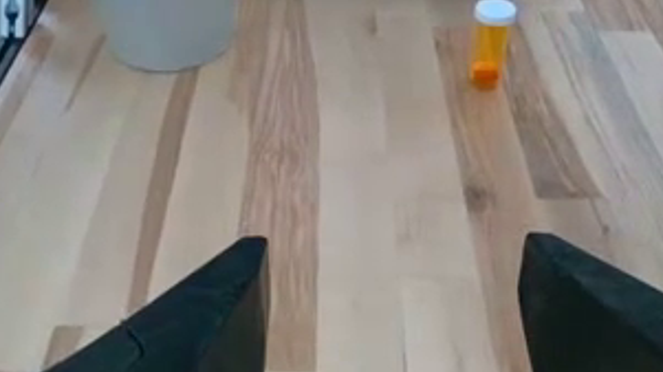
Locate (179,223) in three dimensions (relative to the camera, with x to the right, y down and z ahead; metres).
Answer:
(-0.089, 0.021, 0.419)

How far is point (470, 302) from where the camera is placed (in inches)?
14.87

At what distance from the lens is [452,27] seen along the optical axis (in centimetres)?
56.7

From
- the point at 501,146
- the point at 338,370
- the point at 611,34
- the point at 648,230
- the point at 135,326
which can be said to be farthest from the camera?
the point at 611,34

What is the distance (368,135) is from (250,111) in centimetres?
8.6

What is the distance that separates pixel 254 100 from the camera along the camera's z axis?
501 millimetres

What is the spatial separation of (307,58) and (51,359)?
286mm

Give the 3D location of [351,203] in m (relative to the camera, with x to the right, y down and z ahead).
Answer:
(0.012, 0.010, 0.431)

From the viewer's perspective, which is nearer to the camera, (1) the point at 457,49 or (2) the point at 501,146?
(2) the point at 501,146

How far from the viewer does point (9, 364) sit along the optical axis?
353 millimetres

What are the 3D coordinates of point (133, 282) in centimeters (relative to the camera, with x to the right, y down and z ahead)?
(-10.7, 5.2, 38.8)

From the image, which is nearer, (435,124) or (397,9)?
(435,124)

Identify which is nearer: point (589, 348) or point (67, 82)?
point (589, 348)

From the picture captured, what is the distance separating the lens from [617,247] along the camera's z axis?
1.323 feet

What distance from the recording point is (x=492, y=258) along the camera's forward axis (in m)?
0.399

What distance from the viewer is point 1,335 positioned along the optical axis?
1.194 ft

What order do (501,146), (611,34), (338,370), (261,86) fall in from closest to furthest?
(338,370)
(501,146)
(261,86)
(611,34)

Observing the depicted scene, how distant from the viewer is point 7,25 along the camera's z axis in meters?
0.565

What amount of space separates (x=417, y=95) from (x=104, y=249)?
236 mm

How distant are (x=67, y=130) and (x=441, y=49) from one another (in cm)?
28.0

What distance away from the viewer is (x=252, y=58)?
0.539 m

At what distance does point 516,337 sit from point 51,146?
314 millimetres

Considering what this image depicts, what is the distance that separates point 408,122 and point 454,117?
0.032 metres
